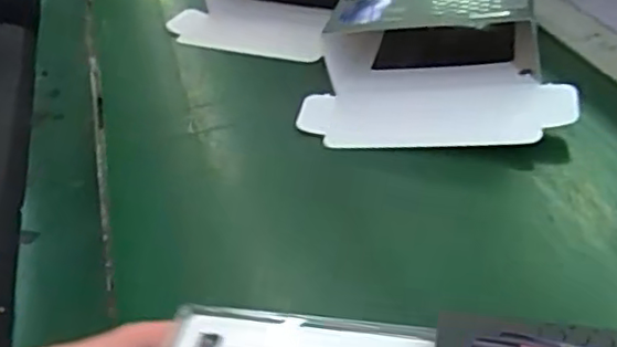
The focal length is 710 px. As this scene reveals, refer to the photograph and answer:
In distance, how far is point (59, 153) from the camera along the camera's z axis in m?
0.553

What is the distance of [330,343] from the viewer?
12.17 inches

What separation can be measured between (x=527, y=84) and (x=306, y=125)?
16.8 centimetres

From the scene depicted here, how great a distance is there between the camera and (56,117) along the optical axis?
0.598 metres

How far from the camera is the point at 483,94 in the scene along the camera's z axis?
1.728 ft

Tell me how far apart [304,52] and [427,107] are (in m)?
0.160

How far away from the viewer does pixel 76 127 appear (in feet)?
1.935

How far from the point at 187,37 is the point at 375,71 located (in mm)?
206

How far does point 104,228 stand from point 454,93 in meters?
0.271

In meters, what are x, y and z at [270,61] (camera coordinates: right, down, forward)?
(-0.034, -0.103, 0.658)

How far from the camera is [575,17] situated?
65.6 centimetres

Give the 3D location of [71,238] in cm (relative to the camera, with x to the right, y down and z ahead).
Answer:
(-15.4, 4.2, 46.6)

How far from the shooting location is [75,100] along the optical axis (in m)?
0.625

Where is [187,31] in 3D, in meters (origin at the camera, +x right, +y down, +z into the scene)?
(-0.118, -0.138, 0.704)

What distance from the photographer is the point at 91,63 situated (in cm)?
67.6

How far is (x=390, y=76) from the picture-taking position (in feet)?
1.909
